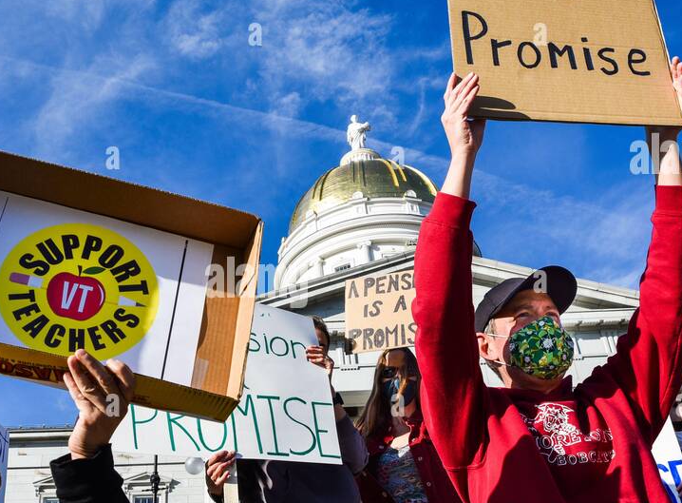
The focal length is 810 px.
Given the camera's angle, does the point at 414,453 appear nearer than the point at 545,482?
No

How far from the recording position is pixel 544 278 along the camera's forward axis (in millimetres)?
3229

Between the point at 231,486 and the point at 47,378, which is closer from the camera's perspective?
the point at 47,378

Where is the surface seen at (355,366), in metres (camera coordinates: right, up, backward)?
(0.43, -3.47, -24.43)

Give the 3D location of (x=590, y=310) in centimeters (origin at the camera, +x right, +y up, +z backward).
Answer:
(838, -205, -2843)

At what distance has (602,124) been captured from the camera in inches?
126

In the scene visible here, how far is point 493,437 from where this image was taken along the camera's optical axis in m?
2.70

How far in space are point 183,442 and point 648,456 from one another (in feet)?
9.94

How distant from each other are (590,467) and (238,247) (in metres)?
1.33

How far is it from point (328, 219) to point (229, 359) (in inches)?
2049

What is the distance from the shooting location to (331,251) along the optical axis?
171 ft

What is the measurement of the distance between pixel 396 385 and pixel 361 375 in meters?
21.2

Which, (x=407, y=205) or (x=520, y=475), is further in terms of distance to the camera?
(x=407, y=205)

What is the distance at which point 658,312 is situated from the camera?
2931 millimetres

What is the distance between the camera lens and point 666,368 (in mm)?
2912

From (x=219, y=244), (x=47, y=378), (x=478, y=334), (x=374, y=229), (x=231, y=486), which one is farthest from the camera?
(x=374, y=229)

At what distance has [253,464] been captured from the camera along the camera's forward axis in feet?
15.4

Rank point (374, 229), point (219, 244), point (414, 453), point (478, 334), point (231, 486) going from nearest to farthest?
point (219, 244), point (478, 334), point (414, 453), point (231, 486), point (374, 229)

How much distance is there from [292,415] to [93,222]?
2.73 m

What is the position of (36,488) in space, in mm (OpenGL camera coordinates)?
(-10081, -7823, -25522)

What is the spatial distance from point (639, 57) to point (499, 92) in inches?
29.2

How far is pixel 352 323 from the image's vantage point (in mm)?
12498

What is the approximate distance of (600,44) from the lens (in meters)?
3.43
